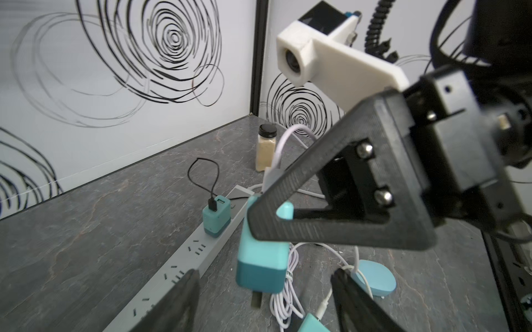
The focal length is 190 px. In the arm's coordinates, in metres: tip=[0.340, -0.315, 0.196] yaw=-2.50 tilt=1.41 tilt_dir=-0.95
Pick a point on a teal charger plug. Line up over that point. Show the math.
Teal charger plug: at (260, 258)
Going straight down, the gripper lands at: (264, 273)
Offset right in the picture ≈ -0.003 m
Offset up in the picture ≈ 0.000 m
Picture right, in the arm's axes = (cos(yaw), sin(yaw)) = (cos(-2.50), sin(-2.50)) = (-0.801, -0.598)
Picture up, in the arm's axes = (-sin(yaw), cos(yaw)) = (0.598, -0.801)
Move = offset right * picture right + offset up * picture up = -0.003 * (-0.801, -0.598) + 0.000 * (0.598, -0.801) = (0.002, 0.002) m
New position = tip + move = (0.340, -0.315) + (0.002, 0.002) = (0.342, -0.313) m
Distance to move = sqrt(0.002^2 + 0.002^2) = 0.003 m
Already lined up (within 0.02 m)? 0.003 < 0.02, so yes
